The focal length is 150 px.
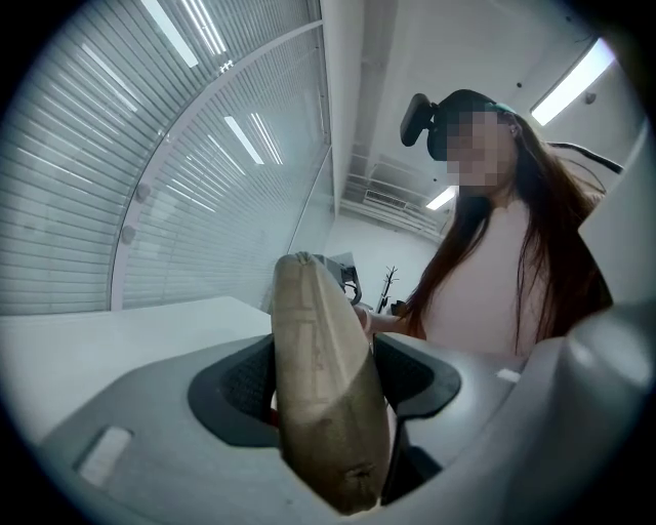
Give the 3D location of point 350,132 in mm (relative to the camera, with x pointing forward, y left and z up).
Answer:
(1902, -340, 1883)

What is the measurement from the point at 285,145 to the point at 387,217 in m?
3.47

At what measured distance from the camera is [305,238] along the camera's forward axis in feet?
5.86

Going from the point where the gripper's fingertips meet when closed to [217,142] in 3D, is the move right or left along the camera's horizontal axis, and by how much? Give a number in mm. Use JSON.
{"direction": "left", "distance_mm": 351}

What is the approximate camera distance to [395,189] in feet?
10.98

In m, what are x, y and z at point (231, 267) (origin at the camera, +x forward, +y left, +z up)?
(0.652, 0.447, -0.036)

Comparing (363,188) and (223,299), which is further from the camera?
(363,188)

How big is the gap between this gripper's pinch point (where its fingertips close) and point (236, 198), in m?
0.65

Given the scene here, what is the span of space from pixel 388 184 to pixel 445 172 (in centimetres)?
126.7

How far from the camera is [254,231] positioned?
75.8 centimetres

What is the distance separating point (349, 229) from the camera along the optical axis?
13.253 feet

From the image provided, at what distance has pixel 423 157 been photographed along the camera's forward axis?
7.213ft

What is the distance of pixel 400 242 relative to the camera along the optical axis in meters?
3.98

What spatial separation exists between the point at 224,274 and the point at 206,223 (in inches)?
10.40

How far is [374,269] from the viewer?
387.6 centimetres

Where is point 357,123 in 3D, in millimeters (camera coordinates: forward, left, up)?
(2034, -495, 2243)

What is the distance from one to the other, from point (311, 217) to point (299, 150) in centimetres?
84.1

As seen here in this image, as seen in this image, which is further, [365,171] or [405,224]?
[405,224]

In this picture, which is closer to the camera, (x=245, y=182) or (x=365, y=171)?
(x=245, y=182)

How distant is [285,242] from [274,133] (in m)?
0.79

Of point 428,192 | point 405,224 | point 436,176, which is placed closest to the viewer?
point 436,176

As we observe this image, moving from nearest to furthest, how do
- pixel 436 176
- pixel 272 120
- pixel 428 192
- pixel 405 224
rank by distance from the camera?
pixel 272 120, pixel 436 176, pixel 428 192, pixel 405 224

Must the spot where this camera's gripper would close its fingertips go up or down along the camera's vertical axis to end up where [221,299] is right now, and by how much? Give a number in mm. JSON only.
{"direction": "down", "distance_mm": 123}

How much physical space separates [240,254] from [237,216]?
19.6 centimetres

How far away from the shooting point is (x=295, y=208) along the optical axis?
1.20 meters

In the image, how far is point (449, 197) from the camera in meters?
2.12

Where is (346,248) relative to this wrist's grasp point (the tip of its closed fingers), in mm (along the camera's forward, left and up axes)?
(3849, -504, 332)
